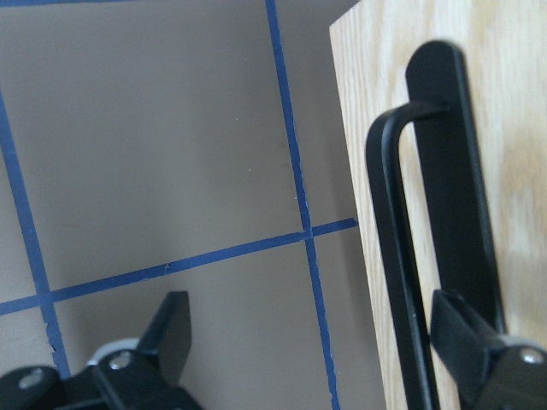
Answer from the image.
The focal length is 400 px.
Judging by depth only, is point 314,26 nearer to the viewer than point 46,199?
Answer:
nope
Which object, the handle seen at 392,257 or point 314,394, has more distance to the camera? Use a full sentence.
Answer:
In this photo, of the handle seen at 392,257 and point 314,394, the more distant one is point 314,394.
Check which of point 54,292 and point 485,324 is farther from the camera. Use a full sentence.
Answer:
From the camera's viewpoint, the farther of point 54,292 and point 485,324 is point 54,292.
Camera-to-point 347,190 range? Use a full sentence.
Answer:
The image puts point 347,190 at a depth of 41.1 cm.
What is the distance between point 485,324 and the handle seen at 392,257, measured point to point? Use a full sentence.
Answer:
The Euclidean distance from point 485,324 to the handle seen at 392,257 measures 4.0 cm.
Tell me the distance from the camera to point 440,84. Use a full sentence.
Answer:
Looking through the camera, point 440,84 is about 19.1 cm away.
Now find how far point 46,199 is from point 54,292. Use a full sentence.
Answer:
From point 54,292 to point 46,199 it is 7.8 cm.
